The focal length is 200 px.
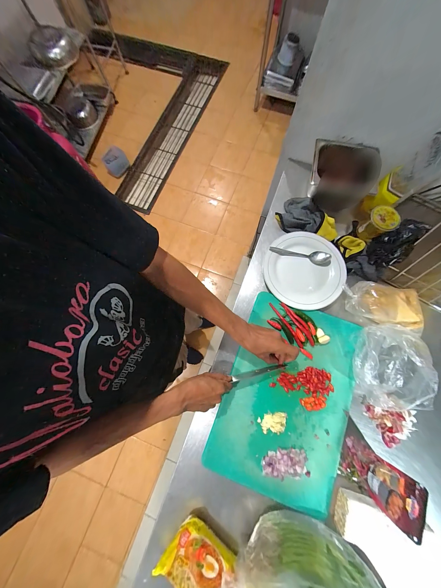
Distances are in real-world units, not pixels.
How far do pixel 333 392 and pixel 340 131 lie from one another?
67.4cm

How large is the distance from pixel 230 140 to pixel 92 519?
8.911 ft

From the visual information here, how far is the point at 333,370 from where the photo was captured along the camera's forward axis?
491mm

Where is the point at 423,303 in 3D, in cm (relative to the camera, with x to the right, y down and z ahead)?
(55.8, 2.5, 53.6)

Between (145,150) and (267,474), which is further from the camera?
(145,150)

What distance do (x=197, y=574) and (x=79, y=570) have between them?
55.55 inches

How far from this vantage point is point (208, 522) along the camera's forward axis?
0.421m

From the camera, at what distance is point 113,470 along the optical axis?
1178 mm

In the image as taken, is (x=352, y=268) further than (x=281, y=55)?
No

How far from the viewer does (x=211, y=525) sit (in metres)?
0.418

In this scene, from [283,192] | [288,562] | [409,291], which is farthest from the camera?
[283,192]

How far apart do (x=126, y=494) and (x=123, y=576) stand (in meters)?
0.355

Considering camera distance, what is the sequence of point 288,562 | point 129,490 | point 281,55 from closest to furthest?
point 288,562 < point 129,490 < point 281,55

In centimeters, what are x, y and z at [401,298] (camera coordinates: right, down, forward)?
(43.3, 1.2, 46.7)

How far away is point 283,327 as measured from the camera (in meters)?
0.511

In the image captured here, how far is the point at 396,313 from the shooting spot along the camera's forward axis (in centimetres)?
46.6

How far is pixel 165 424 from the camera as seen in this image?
4.027 ft

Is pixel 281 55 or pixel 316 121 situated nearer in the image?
pixel 316 121

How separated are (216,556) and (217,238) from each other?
57.22 inches

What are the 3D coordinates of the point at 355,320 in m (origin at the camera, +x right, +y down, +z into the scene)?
(0.383, 0.075, 0.552)

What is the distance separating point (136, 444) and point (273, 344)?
4.265 ft

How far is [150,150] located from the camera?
5.535 ft

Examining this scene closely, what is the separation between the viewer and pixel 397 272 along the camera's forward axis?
1.724 ft
